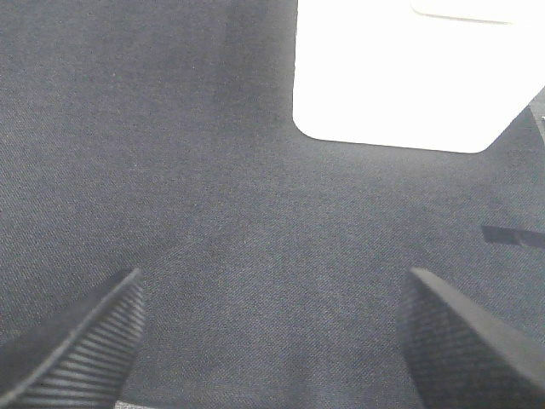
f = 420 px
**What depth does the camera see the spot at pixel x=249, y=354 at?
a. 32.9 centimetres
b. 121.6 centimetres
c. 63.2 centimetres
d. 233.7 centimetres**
a

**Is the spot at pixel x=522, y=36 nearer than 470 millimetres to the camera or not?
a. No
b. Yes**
b

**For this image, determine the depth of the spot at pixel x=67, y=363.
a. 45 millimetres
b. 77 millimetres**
b

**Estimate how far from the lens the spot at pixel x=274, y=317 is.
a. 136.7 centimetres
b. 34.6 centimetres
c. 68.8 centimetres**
b

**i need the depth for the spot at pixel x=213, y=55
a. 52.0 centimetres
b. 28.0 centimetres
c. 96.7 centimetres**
a

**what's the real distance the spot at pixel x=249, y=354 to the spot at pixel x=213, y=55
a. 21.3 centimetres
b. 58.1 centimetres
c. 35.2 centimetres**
c

